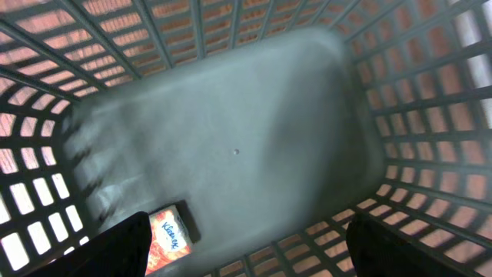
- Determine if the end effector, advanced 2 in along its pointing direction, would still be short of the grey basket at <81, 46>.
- yes
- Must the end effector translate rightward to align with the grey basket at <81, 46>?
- no
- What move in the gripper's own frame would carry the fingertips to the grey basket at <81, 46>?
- left 4.8 in, up 2.1 in and forward 4.8 in
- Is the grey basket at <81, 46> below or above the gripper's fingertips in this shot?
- above
